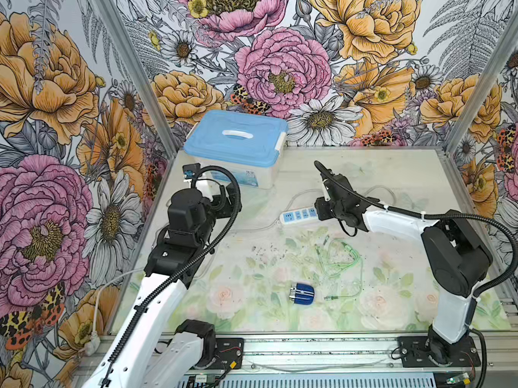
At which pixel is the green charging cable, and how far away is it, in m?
(361, 260), 0.927 m
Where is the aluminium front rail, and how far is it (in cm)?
(265, 353), 76.9 cm
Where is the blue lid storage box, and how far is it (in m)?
(246, 145), 1.010 m
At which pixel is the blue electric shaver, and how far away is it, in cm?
(303, 294), 82.4 cm
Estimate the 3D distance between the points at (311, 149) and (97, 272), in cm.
87.0
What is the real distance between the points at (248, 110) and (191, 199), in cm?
66.2
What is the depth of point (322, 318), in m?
0.812
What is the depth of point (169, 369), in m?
0.536
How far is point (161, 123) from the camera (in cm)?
113.8
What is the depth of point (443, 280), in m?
0.528
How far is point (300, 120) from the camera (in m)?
1.177
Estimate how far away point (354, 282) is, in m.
0.881
